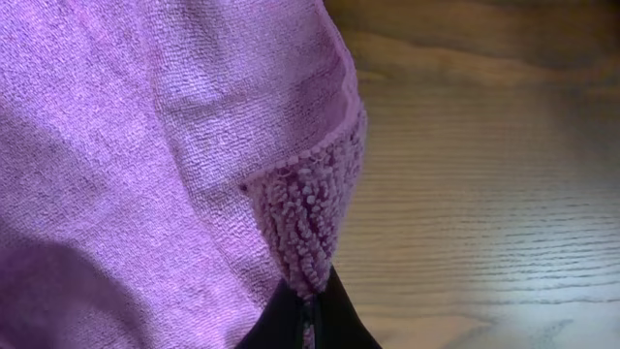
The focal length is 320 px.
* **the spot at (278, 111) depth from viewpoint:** 14 cm.
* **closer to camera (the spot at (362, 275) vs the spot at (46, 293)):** The spot at (46, 293).
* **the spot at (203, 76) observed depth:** 14 cm.
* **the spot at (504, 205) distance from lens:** 22 cm.
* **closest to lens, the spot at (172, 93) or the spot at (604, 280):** The spot at (172, 93).
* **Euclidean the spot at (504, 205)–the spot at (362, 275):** 11 cm.
